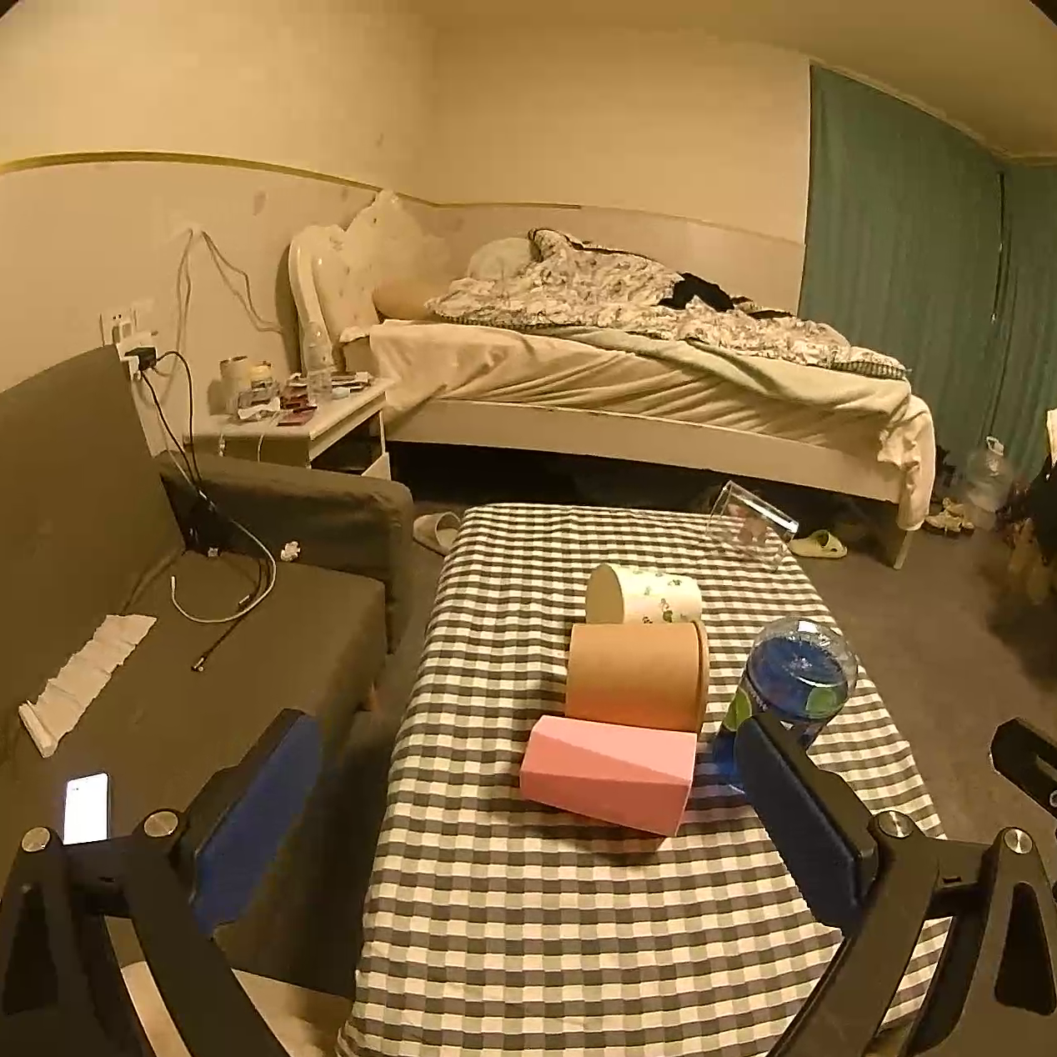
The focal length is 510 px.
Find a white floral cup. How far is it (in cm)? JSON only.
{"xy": [646, 593], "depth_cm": 39.1}
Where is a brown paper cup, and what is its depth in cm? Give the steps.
Position in the image: (637, 674)
Opposite edges: (566, 668), (707, 679)
Span in pixels = sqrt((707 - 566)^2 + (679 - 668)^2) = 141 px
Physical span ≈ 8.8 cm
Distance = focal length * physical span / span in pixels = 510 * 8.8 / 141 = 31.8 cm
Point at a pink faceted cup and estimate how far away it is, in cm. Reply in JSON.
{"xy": [607, 773], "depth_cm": 26.3}
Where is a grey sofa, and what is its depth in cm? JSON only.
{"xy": [87, 600], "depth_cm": 63.8}
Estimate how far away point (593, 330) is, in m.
1.381
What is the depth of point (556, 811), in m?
0.295
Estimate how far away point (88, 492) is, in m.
0.642
